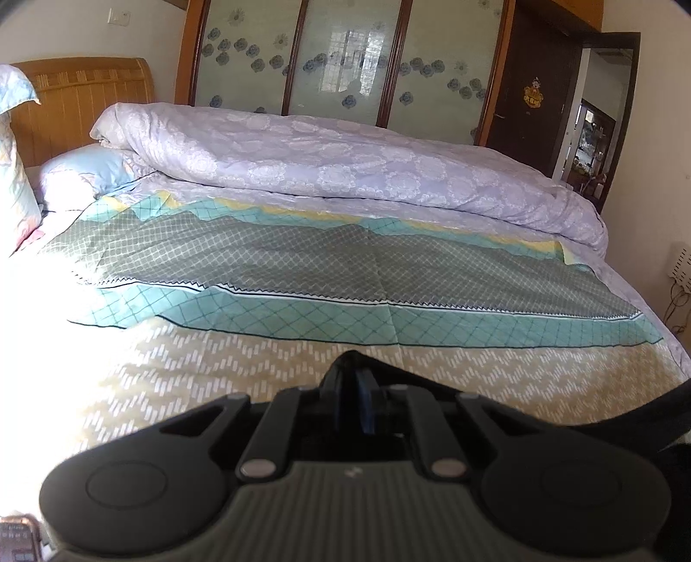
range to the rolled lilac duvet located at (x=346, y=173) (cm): 91.9
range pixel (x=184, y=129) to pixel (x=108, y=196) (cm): 40.3
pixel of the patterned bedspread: (x=302, y=277)
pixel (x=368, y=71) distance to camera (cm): 180.2
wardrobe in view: yes
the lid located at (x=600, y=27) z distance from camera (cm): lid not visible
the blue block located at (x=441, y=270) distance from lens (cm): blue block not found
